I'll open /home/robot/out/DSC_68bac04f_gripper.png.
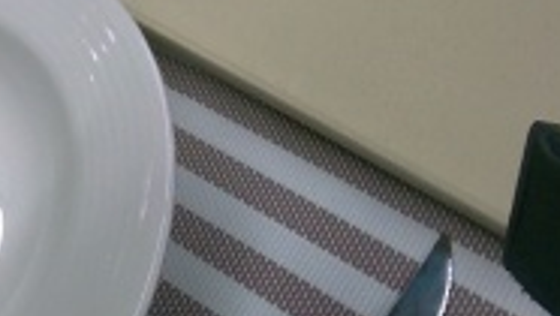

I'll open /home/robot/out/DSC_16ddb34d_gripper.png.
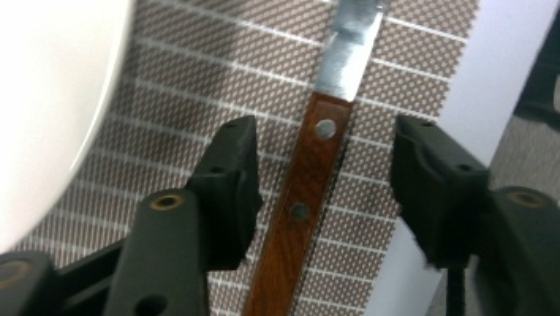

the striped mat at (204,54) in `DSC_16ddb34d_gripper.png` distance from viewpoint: 4 in.
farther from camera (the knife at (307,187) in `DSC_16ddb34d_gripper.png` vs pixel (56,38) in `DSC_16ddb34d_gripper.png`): The knife at (307,187) in `DSC_16ddb34d_gripper.png`.
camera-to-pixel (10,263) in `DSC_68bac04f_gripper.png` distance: 7 in.
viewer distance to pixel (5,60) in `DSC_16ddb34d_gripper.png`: 4 in.
